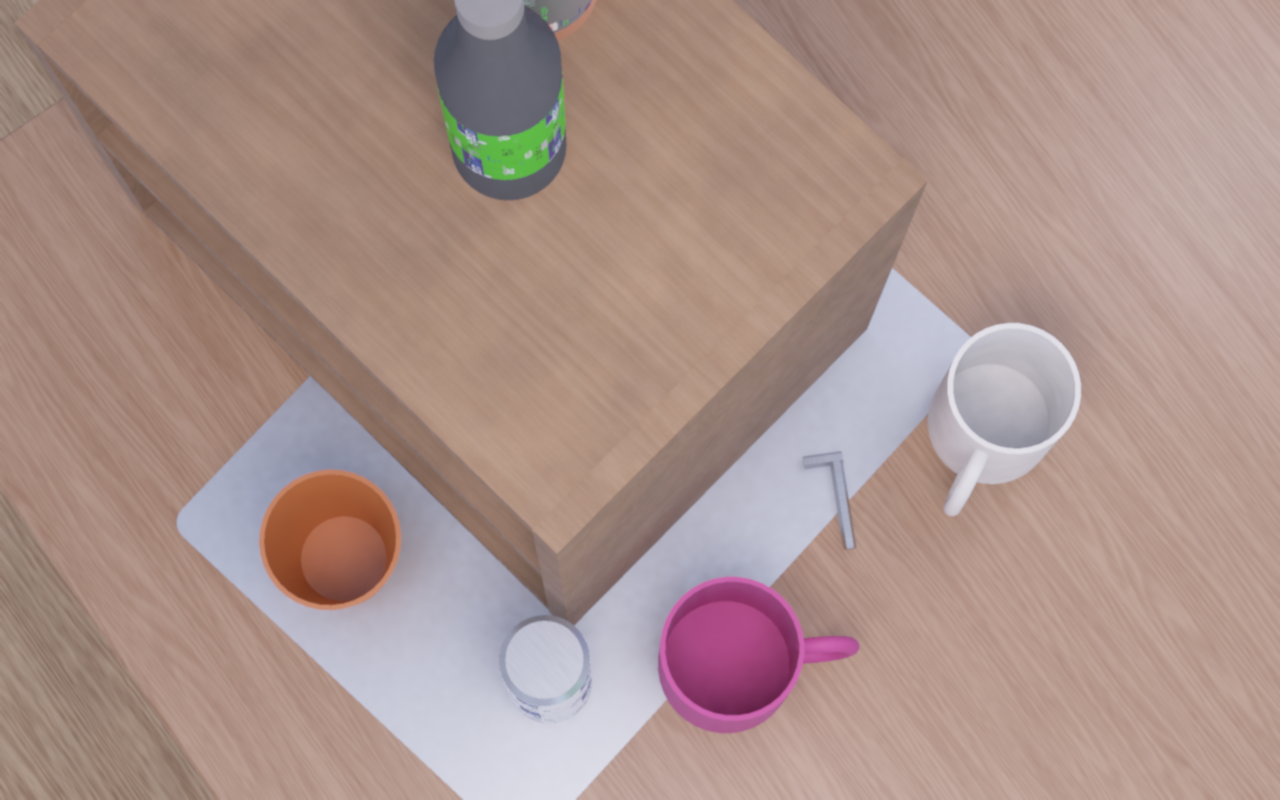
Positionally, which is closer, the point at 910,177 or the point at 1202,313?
the point at 910,177

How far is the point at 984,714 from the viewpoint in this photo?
172.7 centimetres

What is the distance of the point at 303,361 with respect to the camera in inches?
68.82

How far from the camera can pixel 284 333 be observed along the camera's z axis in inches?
68.96

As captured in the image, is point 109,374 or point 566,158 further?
point 109,374

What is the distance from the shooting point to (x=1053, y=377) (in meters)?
1.710

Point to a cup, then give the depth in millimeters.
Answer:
[330,540], 1740 millimeters

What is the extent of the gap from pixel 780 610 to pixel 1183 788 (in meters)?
0.285

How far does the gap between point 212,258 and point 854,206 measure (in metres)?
0.510

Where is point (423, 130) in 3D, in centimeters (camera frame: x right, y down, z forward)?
(-11.2, -14.0, 143.1)

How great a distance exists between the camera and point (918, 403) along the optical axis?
176.4 centimetres

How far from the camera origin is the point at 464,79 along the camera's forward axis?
1268 millimetres

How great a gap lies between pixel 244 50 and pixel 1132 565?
66.7cm

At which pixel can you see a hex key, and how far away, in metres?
(838,491), 1.745 metres

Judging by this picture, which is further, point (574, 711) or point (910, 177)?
point (574, 711)

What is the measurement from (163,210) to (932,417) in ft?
1.666

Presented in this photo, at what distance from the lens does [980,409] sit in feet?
5.772

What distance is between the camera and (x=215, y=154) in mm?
1428

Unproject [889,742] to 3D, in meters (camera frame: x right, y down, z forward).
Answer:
(0.156, 0.214, 1.723)
